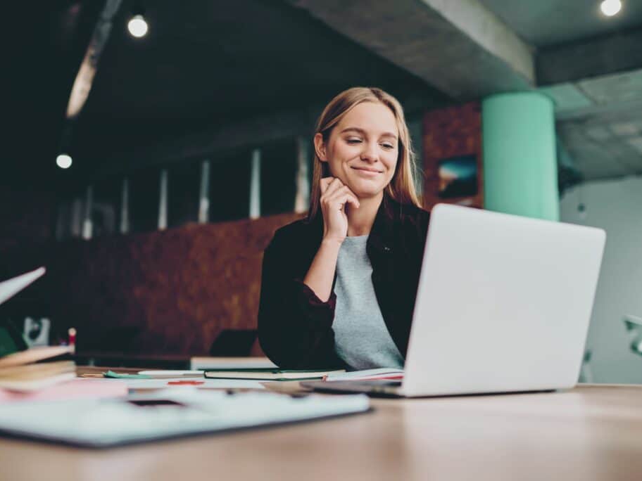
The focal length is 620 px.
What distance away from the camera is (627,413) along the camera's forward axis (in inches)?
31.4

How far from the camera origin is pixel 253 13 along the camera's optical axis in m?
5.46

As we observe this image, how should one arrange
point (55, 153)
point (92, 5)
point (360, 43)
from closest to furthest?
point (92, 5) → point (360, 43) → point (55, 153)

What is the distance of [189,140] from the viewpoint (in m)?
8.64

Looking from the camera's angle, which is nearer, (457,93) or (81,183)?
(457,93)

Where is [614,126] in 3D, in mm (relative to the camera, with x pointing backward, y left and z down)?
(-7627, -3584, -1390)

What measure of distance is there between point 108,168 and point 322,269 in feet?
29.3

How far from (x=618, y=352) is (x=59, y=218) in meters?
9.02

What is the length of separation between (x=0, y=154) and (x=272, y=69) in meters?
4.45

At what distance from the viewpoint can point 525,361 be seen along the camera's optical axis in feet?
3.34

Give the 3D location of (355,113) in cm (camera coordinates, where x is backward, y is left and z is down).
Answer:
(-180, -10, -37)

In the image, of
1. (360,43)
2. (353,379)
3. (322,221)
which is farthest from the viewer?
(360,43)

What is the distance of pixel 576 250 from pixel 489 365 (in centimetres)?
25

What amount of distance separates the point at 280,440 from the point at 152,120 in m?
8.26

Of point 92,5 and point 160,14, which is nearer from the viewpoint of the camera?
point 92,5

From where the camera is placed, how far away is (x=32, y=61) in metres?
4.54

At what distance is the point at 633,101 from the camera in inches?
258

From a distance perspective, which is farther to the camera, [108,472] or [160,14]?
[160,14]

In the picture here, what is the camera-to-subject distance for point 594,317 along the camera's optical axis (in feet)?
31.4

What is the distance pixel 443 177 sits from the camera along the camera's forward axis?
21.1 feet

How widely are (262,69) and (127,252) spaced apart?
3.60 m

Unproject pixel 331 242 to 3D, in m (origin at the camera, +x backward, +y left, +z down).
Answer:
(-1.54, -0.03, 0.01)

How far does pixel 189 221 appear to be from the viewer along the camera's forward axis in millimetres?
9106
